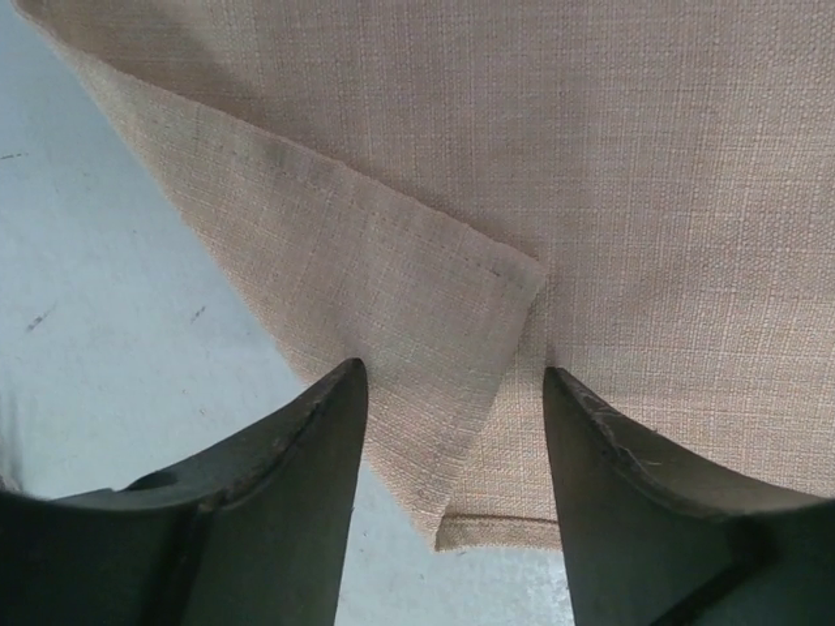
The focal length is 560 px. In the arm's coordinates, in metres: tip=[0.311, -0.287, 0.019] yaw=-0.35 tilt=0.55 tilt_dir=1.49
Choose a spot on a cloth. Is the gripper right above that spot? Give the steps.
Cloth: at (658, 194)
Spot straight below the gripper: (452, 375)
Offset right in the picture ≈ 0.048 m
Offset up in the picture ≈ 0.049 m
Picture right, in the arm's axes = (cos(yaw), sin(yaw)) = (cos(-0.35), sin(-0.35)) = (0.939, -0.343)
Picture up, in the arm's axes = (-sin(yaw), cos(yaw)) = (0.343, 0.939)
Move = offset right × picture right + offset up × picture up = 0.048 × (0.939, -0.343) + 0.049 × (0.343, 0.939) = (0.062, 0.030) m
Goal = tip + move = (0.311, -0.287) + (0.062, 0.030) = (0.373, -0.257) m
Length of the move = √(0.062² + 0.030²) = 0.069 m
Lined up (within 0.02 m)? 0.069 ≥ 0.02, so no
